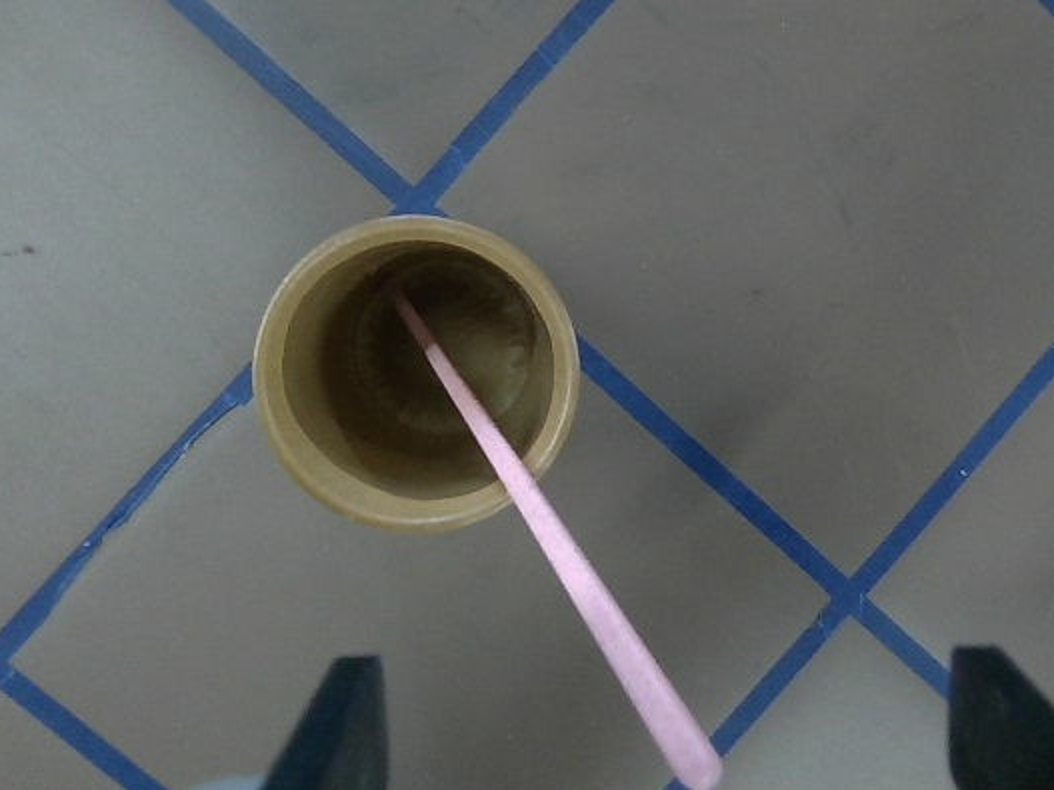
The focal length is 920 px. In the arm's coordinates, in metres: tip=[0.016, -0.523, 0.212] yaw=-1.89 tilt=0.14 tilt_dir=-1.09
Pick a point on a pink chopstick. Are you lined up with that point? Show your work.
Pink chopstick: pixel (551, 527)
Going straight down, the gripper lands at: (644, 639)
Offset right in the picture ≈ -0.017 m
Offset up in the picture ≈ 0.016 m
Picture right, in the arm's axes = (cos(yaw), sin(yaw)) = (cos(-1.89), sin(-1.89)) = (-0.314, -0.949)
Picture up, in the arm's axes = (-sin(yaw), cos(yaw)) = (0.949, -0.314)
Move = offset right * picture right + offset up * picture up = -0.017 * (-0.314, -0.949) + 0.016 * (0.949, -0.314) = (0.021, 0.011) m
New position = tip + move = (0.016, -0.523) + (0.021, 0.011) = (0.037, -0.512) m
Length of the move = sqrt(0.021^2 + 0.011^2) = 0.024 m
Lined up (within 0.02 m)? 0.024 >= 0.02, so no
